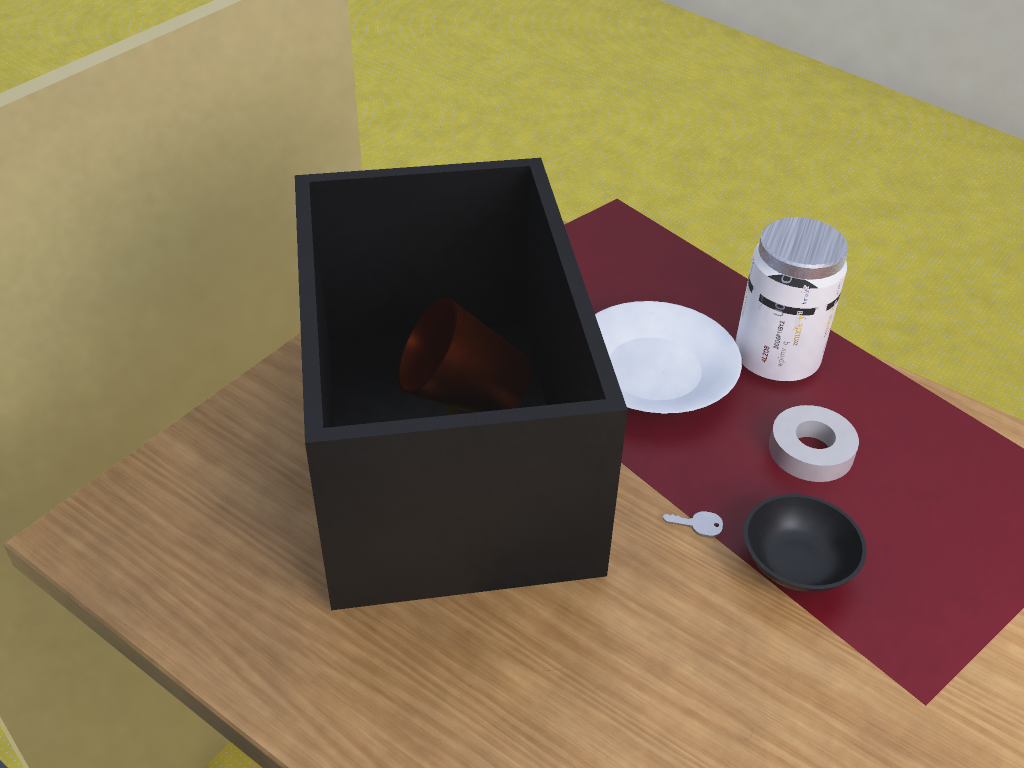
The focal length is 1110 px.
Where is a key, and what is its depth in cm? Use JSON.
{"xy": [699, 523], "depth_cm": 84.4}
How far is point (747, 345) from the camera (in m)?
0.96
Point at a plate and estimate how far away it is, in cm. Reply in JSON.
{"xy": [668, 356], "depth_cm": 98.3}
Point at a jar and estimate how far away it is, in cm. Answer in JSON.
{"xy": [791, 298], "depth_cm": 89.9}
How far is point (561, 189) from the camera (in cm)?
274.3
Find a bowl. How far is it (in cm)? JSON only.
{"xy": [804, 542], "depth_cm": 83.1}
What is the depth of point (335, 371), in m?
0.96
